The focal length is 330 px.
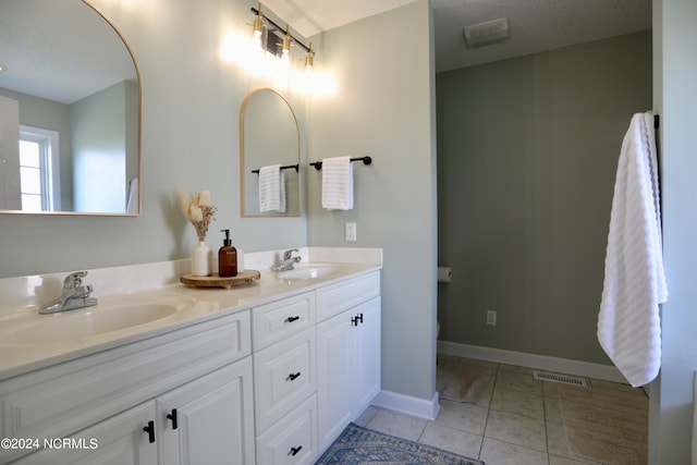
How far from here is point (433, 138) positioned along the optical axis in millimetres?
2033

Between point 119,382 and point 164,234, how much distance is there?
0.79m

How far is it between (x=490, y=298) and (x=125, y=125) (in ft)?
9.00

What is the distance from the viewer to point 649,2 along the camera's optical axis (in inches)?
79.0

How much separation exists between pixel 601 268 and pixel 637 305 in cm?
135

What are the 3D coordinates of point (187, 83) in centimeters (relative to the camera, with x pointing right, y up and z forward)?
(-75, 69, 154)

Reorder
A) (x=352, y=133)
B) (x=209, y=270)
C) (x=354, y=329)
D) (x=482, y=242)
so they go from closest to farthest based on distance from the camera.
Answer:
(x=209, y=270), (x=354, y=329), (x=352, y=133), (x=482, y=242)

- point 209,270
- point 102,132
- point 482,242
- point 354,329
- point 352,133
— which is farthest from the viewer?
point 482,242

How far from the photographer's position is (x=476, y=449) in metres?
1.69

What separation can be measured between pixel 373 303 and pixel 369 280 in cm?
15

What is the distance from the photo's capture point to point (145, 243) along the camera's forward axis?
4.53 feet

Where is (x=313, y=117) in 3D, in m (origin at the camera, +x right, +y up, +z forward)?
(-0.25, 0.81, 2.32)

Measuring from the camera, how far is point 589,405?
6.86ft

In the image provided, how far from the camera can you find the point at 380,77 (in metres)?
2.08

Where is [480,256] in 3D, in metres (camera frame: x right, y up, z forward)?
(1.13, -0.20, 2.82)

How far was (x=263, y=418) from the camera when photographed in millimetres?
1207

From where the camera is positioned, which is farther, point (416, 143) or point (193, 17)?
point (416, 143)

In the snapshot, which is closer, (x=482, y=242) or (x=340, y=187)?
(x=340, y=187)

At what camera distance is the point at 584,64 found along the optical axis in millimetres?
2479

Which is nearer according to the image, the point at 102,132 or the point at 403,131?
the point at 102,132

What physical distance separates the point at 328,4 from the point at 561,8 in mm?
1461

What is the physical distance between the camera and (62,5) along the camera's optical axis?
1.14 m

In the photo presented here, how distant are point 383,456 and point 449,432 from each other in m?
0.44
